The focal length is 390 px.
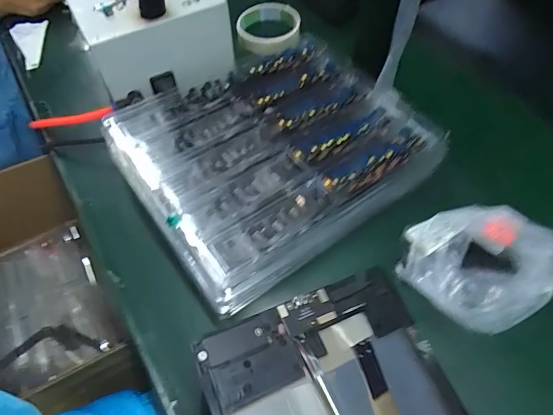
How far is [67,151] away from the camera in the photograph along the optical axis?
1.494 feet

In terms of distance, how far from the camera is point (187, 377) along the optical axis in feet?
1.11

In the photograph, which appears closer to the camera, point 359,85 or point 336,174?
point 336,174

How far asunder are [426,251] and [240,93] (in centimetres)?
24.6

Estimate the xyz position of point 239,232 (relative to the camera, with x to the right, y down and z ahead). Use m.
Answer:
(-0.032, 0.021, 0.338)

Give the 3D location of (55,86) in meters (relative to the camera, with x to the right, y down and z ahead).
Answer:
(-0.313, -0.171, 0.544)

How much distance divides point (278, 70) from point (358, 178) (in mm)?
165

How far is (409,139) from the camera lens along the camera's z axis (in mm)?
407

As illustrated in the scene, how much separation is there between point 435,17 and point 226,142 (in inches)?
15.76

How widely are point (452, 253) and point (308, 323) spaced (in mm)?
156

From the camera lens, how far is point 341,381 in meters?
0.24

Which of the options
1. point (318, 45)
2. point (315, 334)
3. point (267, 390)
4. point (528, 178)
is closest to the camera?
point (267, 390)

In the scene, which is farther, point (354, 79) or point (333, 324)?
point (354, 79)

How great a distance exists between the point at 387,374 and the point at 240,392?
98mm

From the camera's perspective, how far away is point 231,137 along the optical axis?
1.287ft

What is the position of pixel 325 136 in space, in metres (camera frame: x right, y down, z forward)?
(0.050, -0.072, 0.402)

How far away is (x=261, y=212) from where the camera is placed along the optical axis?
34.3 cm

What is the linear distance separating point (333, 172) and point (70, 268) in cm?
67.1

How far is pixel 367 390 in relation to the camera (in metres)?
0.25

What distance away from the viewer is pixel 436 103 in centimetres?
52.0

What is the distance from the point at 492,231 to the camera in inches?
13.88

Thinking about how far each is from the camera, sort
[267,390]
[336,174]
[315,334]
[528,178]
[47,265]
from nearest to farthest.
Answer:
[267,390], [315,334], [336,174], [528,178], [47,265]

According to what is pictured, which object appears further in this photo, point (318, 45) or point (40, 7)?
point (40, 7)
